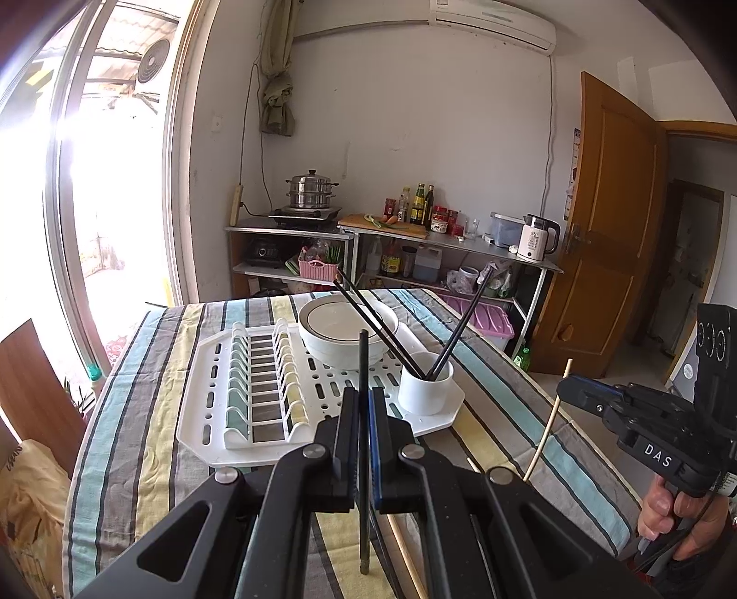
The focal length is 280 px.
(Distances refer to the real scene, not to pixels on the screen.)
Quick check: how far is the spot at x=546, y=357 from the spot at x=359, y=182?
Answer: Roughly 164.5 cm
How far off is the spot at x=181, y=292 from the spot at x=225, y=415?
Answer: Roughly 125.5 cm
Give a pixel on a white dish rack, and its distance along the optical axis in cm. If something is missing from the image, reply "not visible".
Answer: x=220, y=415, 32.4 cm
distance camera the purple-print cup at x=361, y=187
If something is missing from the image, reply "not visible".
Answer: not visible
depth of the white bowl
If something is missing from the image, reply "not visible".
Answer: Roughly 45.5 cm
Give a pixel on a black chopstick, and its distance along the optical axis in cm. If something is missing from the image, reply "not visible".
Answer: x=363, y=368, 14.1 cm
